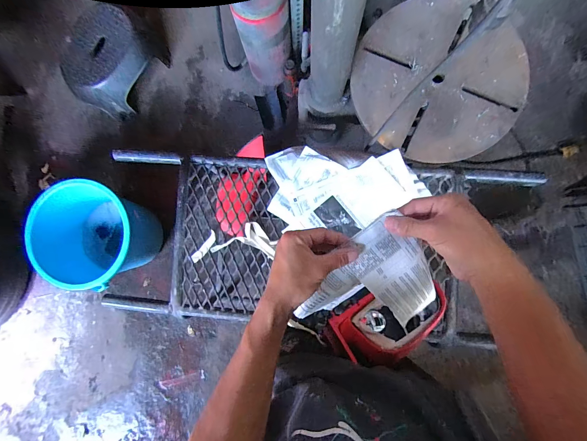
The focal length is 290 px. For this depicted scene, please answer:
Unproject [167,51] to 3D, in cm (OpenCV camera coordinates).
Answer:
(-56.1, -74.5, 130.4)

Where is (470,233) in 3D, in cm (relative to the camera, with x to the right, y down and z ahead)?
(16.6, 1.3, 28.0)

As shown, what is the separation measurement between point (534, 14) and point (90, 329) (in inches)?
92.46

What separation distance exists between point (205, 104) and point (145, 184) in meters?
0.571

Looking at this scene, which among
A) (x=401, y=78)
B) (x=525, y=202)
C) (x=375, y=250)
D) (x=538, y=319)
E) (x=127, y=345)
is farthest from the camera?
(x=127, y=345)

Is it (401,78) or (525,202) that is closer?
(401,78)

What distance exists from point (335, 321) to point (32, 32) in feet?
5.988

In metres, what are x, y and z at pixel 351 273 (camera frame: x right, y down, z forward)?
(0.069, 0.064, 0.353)

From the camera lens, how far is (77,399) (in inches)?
49.71

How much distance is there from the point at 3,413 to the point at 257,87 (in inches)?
80.06

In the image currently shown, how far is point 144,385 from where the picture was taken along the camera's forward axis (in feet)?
4.121

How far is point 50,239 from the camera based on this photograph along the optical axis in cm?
102.1

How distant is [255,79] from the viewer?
4.238 feet

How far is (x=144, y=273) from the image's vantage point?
1.308 metres

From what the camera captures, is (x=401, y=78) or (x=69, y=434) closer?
(x=401, y=78)

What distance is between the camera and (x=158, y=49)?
1.274m

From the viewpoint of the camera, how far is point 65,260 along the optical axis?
1.108 meters

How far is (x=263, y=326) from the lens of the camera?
29.5 cm

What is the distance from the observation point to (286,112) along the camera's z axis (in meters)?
1.269

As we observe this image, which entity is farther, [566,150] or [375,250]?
[566,150]

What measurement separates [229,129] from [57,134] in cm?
86.1

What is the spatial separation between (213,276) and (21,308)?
4.316ft

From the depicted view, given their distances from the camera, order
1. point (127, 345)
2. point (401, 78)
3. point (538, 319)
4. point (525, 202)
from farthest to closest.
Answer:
point (127, 345) > point (525, 202) > point (401, 78) > point (538, 319)
